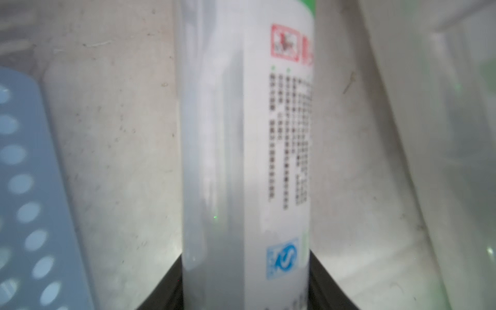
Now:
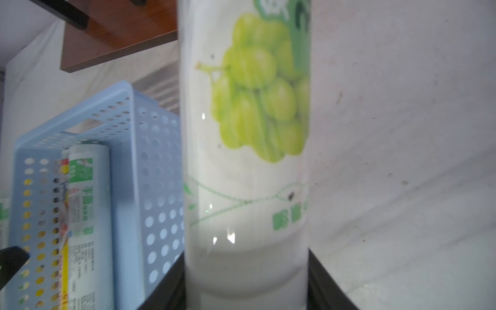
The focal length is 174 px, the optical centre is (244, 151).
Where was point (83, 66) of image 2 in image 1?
out of view
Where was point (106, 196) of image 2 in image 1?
out of view
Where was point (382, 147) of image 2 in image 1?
[400, 175]
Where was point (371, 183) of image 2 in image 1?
[377, 227]
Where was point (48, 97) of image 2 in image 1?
out of view
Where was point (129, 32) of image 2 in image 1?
out of view
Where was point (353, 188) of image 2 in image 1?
[352, 234]
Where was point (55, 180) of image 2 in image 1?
out of view
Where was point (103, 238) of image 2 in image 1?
out of view
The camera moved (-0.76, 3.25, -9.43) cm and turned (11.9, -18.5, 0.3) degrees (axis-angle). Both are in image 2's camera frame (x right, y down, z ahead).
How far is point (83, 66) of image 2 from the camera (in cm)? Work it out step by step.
Match in image 1: out of view, so can't triangulate
Estimated depth ≈ 35.4 cm
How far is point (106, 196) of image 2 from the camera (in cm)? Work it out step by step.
Match in image 1: out of view, so can't triangulate
Estimated depth ≈ 26.8 cm
